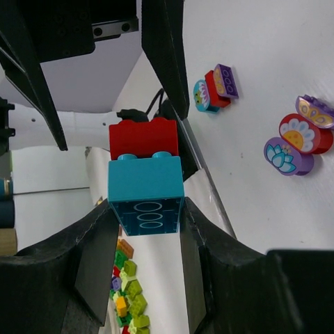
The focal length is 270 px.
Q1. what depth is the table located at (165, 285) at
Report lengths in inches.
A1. 26.6in.

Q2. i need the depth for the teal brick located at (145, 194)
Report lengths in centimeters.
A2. 11.0cm.

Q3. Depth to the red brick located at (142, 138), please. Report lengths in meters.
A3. 0.125m.

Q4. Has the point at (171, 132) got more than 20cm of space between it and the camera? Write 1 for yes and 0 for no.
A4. 0

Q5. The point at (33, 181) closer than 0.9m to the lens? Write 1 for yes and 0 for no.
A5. 0

